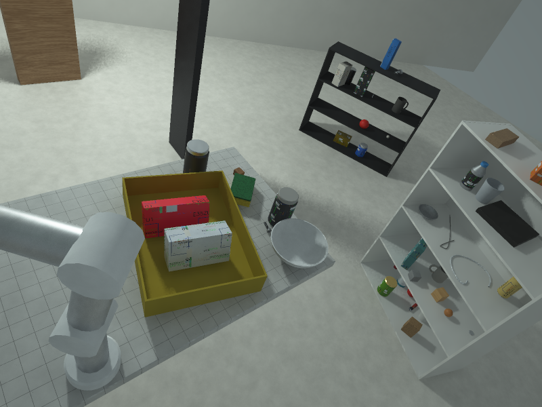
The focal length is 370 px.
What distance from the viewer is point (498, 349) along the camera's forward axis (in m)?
2.088

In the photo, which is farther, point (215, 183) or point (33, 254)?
point (215, 183)

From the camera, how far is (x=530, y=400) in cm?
191.6

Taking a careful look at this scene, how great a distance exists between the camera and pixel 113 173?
89.21 inches

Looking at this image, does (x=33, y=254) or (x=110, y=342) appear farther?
(x=110, y=342)

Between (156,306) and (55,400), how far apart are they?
0.250 m

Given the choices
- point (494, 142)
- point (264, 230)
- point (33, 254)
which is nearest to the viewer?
point (33, 254)

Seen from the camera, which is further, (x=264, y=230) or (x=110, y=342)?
(x=264, y=230)

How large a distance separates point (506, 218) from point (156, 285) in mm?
1440

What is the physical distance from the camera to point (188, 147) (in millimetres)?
1139

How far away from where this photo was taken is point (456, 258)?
5.681 ft

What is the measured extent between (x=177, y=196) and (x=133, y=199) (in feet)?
0.417

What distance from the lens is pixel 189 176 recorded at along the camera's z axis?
3.736 ft

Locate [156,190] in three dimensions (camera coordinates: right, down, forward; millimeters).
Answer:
(-351, -38, 1131)

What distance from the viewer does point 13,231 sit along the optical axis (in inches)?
19.68

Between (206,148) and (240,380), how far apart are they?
1.057 metres

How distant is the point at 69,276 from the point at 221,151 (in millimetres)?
947

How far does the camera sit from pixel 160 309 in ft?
2.855

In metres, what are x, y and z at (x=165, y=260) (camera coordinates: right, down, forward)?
(-0.277, 0.149, 0.973)

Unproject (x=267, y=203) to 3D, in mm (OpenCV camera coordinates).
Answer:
(-10, 1, 1235)

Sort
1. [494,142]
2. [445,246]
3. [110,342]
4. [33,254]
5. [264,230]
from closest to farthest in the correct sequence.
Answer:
[33,254], [110,342], [264,230], [494,142], [445,246]

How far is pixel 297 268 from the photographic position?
108.2 centimetres

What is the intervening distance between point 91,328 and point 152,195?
1.915 ft
